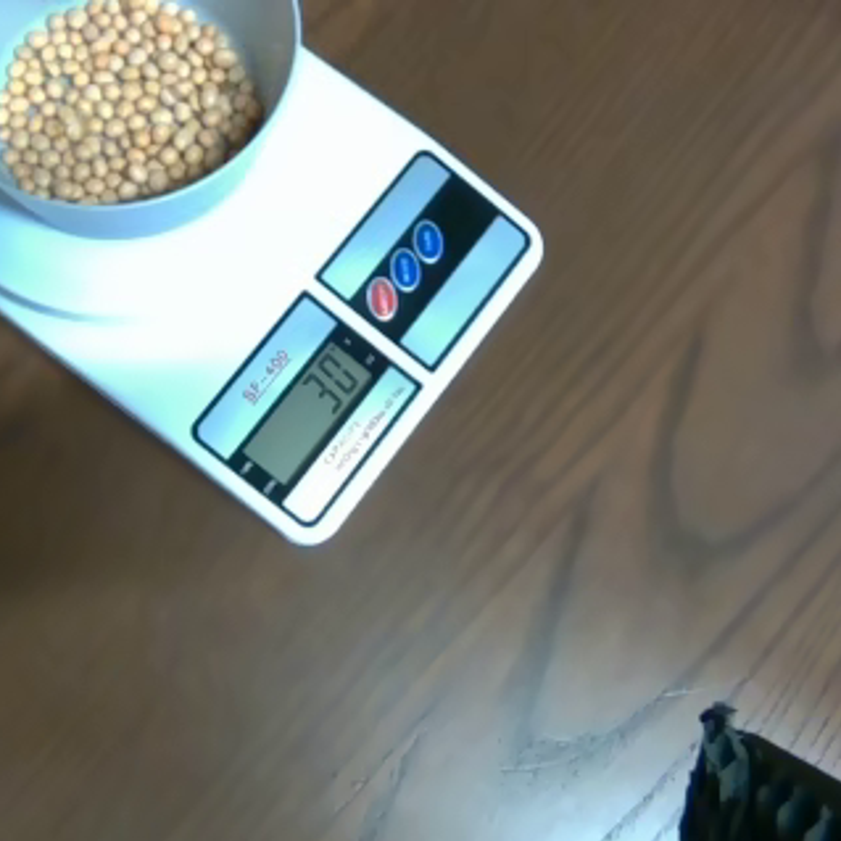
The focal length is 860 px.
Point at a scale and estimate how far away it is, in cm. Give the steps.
Pixel: (272, 328)
Endpoints: (84, 377), (326, 64)
Apparent span = sqrt((326 - 84)^2 + (377 - 64)^2) = 396 px
Real span: about 15.1 cm
Depth = focal length * real span / apparent span = 860 * 15.1 / 396 = 32.8 cm
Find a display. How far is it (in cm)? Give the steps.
Pixel: (320, 399)
Endpoints: (264, 468), (353, 356)
Apparent span = sqrt((353 - 264)^2 + (468 - 356)^2) = 143 px
Real span: about 5.2 cm
Depth = focal length * real span / apparent span = 860 * 5.2 / 143 = 31.3 cm
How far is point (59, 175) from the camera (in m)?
0.29
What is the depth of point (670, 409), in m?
0.33
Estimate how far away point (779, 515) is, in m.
0.33
